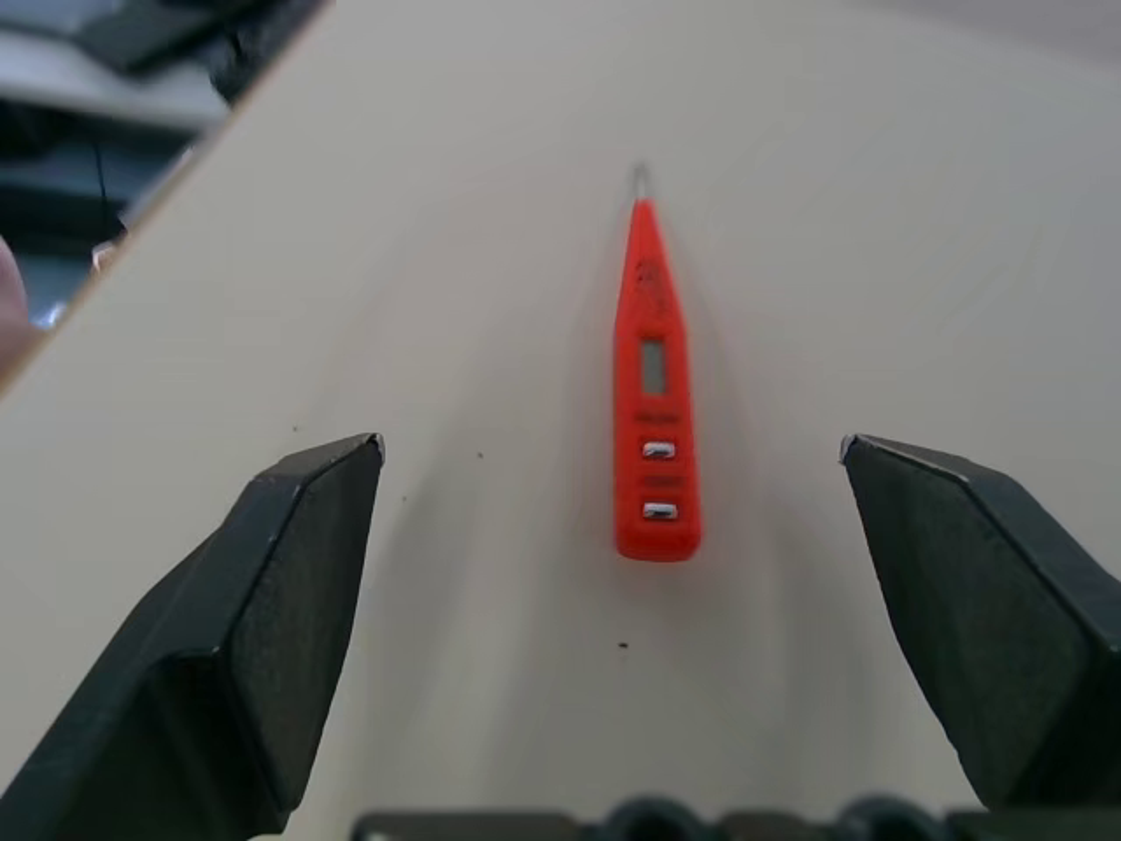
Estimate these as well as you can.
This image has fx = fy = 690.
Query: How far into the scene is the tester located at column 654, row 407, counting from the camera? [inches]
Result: 5.8 inches from the camera.
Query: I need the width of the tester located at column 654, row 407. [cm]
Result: The tester located at column 654, row 407: about 1.7 centimetres.
